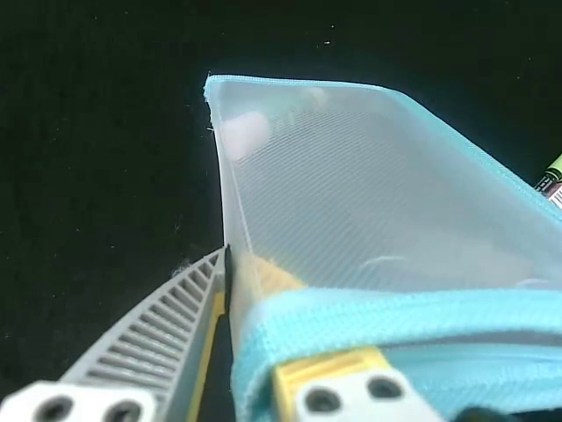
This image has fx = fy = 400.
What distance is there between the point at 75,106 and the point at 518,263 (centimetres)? 26.9
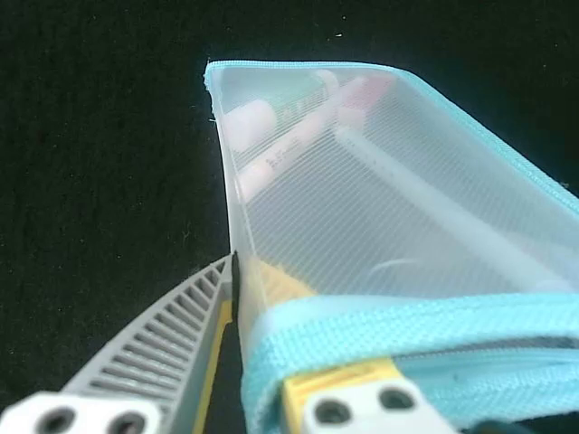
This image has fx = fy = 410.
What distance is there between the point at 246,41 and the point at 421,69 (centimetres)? 11.9
